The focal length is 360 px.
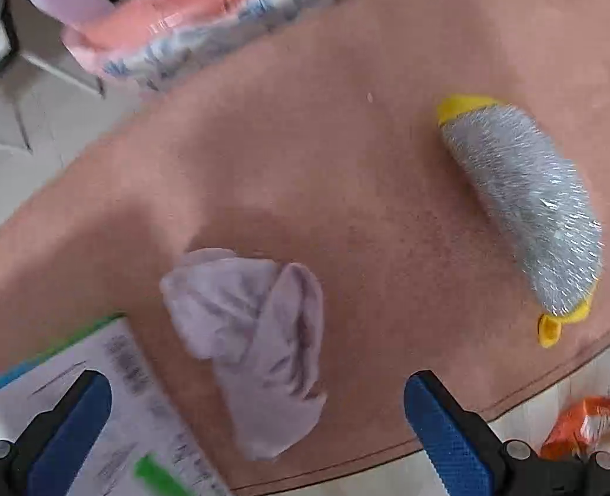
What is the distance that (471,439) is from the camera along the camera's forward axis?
71mm

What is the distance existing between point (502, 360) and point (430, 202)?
0.308 feet

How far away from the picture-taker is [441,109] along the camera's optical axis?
0.492ft

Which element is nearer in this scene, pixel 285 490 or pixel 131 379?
pixel 131 379

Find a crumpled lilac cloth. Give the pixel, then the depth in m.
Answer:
[253, 338], 0.141 m

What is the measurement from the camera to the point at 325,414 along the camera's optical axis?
0.178 m

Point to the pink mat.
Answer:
[312, 102]

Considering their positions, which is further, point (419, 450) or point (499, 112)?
point (419, 450)

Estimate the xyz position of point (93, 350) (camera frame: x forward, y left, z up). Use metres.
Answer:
(0.144, 0.098, -0.048)

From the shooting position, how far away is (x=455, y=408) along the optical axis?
8.4 cm

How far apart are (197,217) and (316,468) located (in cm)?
15.7

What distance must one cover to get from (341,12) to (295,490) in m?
0.267

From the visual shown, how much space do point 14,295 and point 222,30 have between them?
21.30 inches

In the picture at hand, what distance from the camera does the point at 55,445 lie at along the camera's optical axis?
61mm

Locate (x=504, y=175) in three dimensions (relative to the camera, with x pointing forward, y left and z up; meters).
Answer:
(0.130, -0.082, 0.030)

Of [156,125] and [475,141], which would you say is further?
[156,125]

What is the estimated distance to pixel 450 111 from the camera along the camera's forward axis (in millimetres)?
141

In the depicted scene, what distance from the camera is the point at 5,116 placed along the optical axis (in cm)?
90.0

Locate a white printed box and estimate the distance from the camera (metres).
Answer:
[159, 485], 0.137 metres

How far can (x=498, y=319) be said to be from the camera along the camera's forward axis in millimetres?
165
